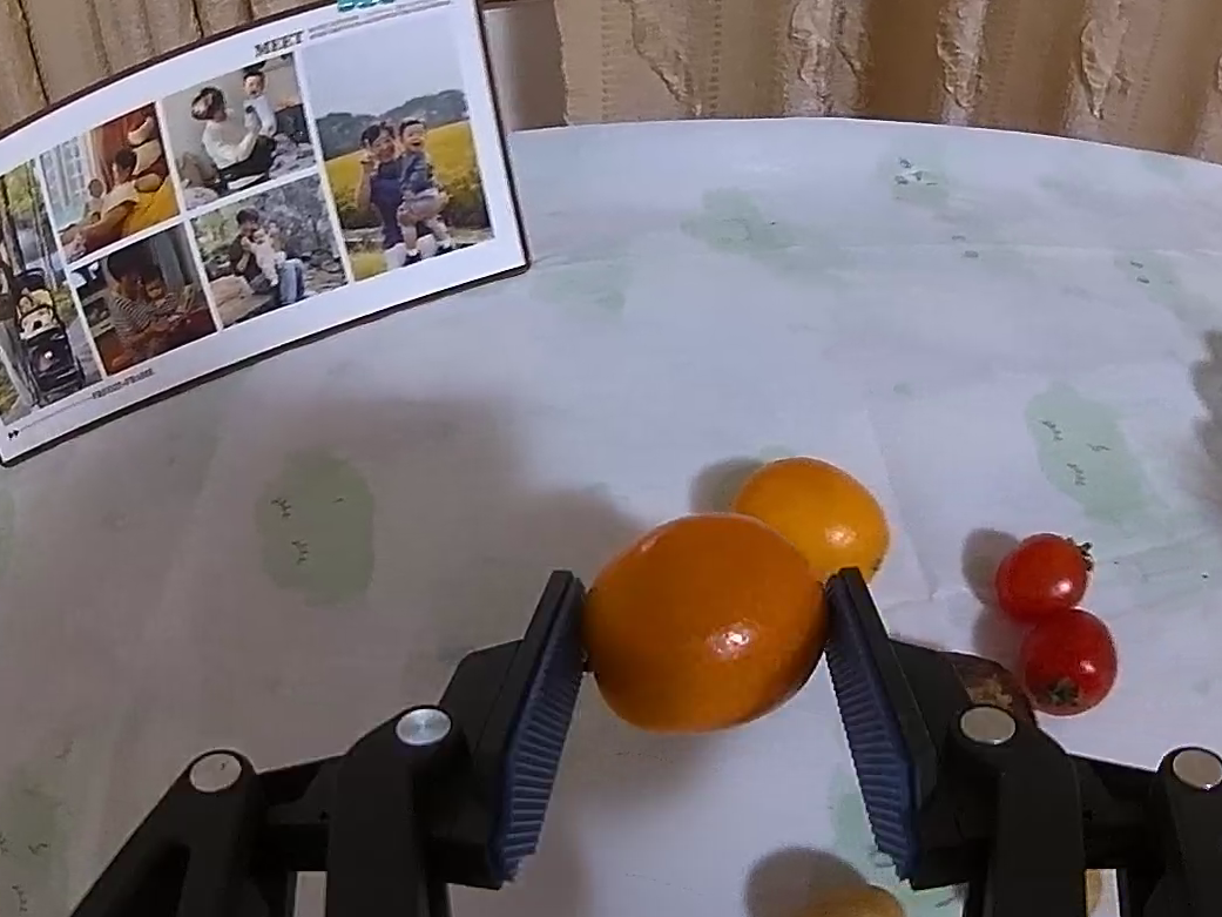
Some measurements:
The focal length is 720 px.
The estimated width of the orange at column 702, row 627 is 3.9 cm.
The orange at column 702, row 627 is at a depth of 10.5 cm.
